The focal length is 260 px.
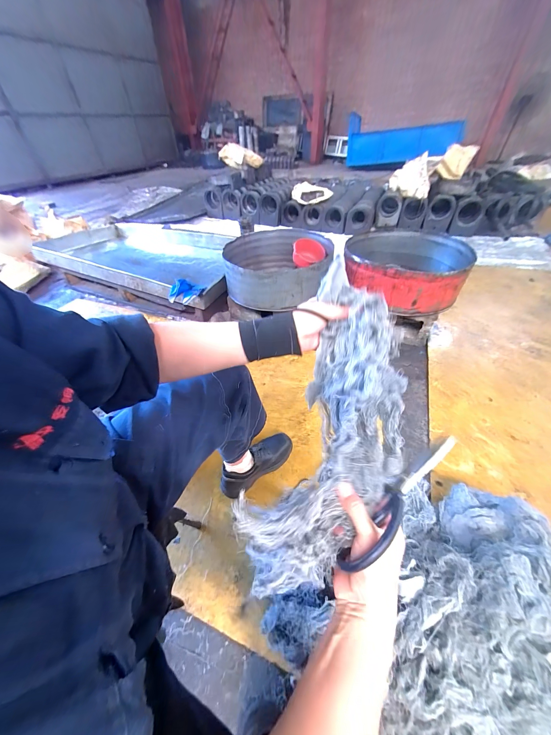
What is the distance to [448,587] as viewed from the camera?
0.514 meters

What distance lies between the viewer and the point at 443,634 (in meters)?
0.471

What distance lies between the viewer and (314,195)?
2.350 meters

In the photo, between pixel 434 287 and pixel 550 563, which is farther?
pixel 434 287

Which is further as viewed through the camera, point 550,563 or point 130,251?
point 130,251

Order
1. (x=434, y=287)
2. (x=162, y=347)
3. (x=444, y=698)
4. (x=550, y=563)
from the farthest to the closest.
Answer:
(x=434, y=287)
(x=550, y=563)
(x=444, y=698)
(x=162, y=347)

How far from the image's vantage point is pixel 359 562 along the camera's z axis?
0.247 meters

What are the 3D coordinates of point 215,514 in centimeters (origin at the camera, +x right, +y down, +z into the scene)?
(-17.8, 43.6, 75.6)

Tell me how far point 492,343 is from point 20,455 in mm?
1604

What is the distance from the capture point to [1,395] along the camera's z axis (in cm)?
18.6

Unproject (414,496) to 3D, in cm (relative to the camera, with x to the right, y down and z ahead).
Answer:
(39.0, 36.1, 71.7)

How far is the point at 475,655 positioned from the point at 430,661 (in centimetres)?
9.6

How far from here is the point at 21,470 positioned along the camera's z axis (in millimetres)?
204

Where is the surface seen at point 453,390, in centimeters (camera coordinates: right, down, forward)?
(71.6, 9.1, 103.0)

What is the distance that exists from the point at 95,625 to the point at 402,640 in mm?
524

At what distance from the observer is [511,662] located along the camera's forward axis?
1.555ft

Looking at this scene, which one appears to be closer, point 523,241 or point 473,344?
point 473,344

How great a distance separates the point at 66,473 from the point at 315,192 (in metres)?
2.761

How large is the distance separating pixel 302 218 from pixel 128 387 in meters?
2.548

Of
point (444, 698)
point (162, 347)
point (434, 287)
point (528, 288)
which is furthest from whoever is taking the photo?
point (528, 288)

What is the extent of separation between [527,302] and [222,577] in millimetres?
1955

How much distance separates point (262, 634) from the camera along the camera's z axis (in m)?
0.577

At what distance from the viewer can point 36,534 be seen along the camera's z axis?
0.637 ft
